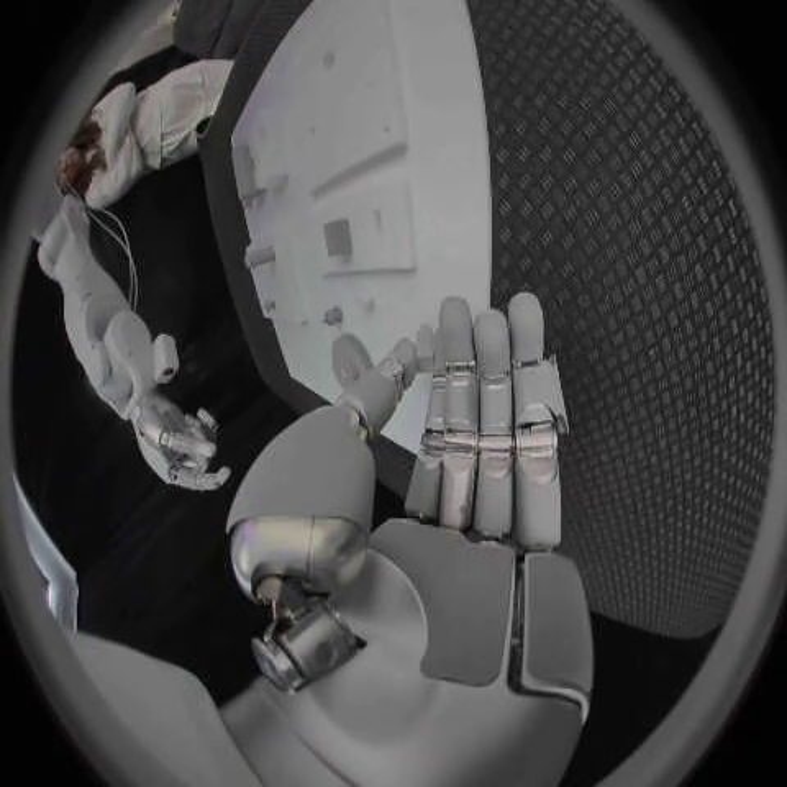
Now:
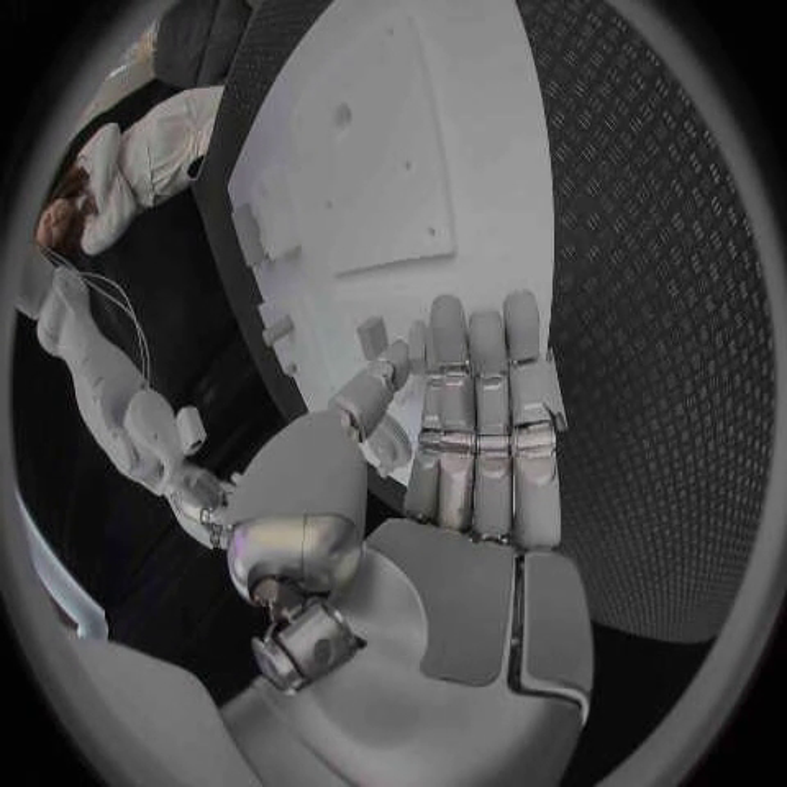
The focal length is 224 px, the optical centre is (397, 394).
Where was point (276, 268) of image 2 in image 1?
[265, 205]
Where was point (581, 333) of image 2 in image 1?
[520, 203]
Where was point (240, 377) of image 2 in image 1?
[226, 346]
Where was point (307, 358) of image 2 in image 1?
[285, 293]
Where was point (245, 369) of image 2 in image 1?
[231, 338]
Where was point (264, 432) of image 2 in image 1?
[246, 404]
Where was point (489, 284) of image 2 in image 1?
[434, 171]
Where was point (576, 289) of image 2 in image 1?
[511, 163]
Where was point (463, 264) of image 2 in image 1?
[413, 159]
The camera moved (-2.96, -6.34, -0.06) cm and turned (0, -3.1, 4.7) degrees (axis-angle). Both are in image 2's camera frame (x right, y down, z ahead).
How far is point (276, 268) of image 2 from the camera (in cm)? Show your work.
Same point in image 1: (265, 205)
Lens distortion: too large to triangulate
Depth by eye ≈ 23.7 cm
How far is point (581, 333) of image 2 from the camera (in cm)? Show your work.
Same point in image 1: (520, 203)
Lens distortion: too large to triangulate
Depth by eye ≈ 9.1 cm
